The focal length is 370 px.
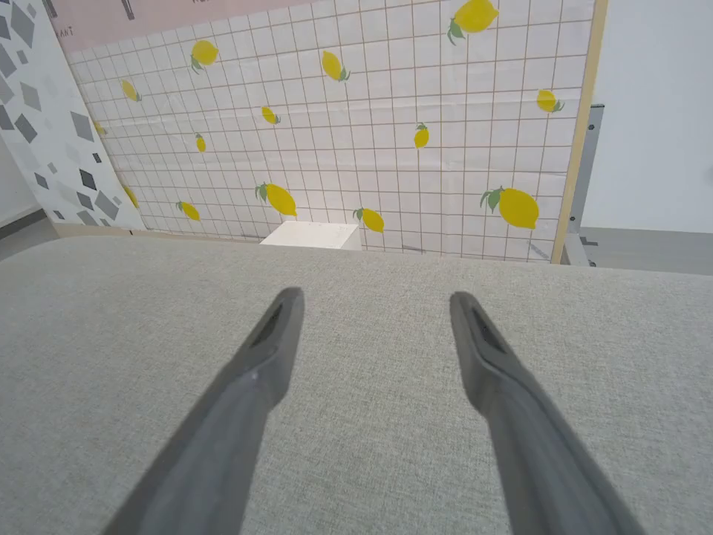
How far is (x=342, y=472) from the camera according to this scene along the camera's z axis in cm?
18.0

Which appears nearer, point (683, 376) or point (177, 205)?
point (683, 376)

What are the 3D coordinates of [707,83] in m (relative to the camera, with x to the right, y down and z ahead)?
(0.698, -0.366, 0.682)

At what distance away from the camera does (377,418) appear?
0.203 m

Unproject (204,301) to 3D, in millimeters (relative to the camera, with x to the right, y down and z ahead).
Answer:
(-133, 30, 324)

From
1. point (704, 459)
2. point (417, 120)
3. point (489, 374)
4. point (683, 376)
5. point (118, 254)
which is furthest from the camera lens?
point (417, 120)

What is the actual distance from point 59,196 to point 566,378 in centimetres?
166.9

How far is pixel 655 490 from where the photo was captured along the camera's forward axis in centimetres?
15.3

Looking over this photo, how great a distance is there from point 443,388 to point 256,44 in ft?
2.736

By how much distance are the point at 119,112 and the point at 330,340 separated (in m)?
1.096

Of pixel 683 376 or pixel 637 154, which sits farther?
pixel 637 154

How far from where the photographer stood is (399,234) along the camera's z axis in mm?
913

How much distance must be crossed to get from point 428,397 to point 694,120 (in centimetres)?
92.1

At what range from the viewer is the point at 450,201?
2.690 feet

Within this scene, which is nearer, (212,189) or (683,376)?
(683,376)

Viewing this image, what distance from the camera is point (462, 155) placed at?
75.6 cm

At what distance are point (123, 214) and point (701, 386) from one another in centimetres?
146.4

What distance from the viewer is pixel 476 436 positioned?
0.187 m

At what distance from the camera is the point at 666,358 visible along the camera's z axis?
21.4 cm

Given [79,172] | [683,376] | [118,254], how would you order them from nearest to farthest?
[683,376], [118,254], [79,172]

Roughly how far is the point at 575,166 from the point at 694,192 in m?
0.359

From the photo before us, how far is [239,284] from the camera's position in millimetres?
344

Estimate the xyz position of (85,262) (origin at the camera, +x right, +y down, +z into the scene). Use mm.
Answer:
(-326, -6, 438)
